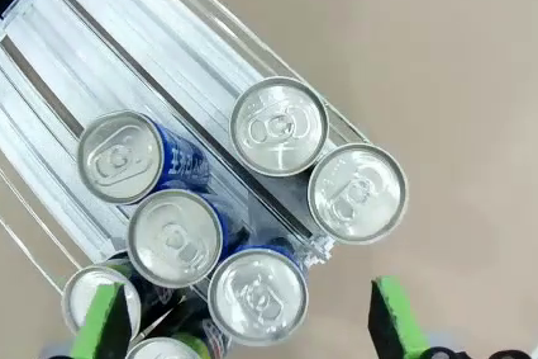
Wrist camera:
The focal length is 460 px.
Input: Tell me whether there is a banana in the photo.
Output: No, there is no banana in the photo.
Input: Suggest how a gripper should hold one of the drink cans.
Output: Grip its sides gently, keeping it upright.
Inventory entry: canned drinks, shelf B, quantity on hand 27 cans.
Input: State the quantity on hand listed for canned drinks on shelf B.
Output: 27 cans
Input: What depth would a depth sensor at the camera report for the can tops near (175,236) (m)? Return JSON.
Output: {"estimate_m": 0.233}
Input: I need the width of the can tops near (175,236). (in m) Return JSON.
Output: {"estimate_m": 0.052}
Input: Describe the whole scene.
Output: Several upright drink cans with silver lids are seen from above, grouped on and around a ridged metallic structure. The background is a plain tan surface. Dark gripper fingers with bright green pads reach in from the bottom edge.
